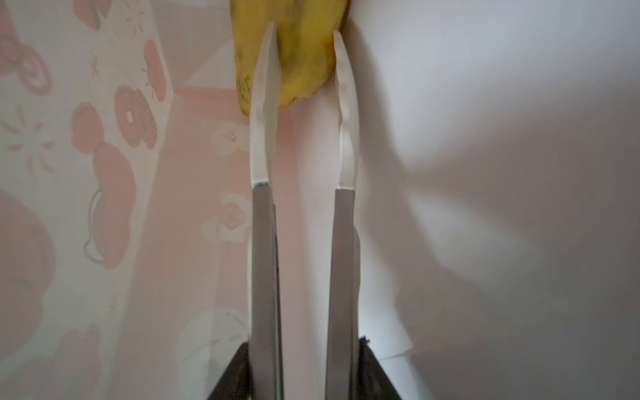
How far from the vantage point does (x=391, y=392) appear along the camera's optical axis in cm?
7.0

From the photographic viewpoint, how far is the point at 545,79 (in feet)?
0.195

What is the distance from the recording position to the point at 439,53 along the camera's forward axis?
7.9cm

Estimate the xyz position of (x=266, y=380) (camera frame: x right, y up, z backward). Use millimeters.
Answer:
(-16, -49, -78)

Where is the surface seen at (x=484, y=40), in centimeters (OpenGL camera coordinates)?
(3.9, 3.6, -6.7)

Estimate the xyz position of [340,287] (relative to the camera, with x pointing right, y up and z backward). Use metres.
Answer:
(0.006, -0.028, -0.091)

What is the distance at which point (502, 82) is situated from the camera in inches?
2.58

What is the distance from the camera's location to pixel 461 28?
0.235ft

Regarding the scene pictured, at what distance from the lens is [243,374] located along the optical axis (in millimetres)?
77

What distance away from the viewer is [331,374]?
0.081 meters

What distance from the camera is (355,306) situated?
91 millimetres

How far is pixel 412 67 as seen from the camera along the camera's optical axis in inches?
3.51
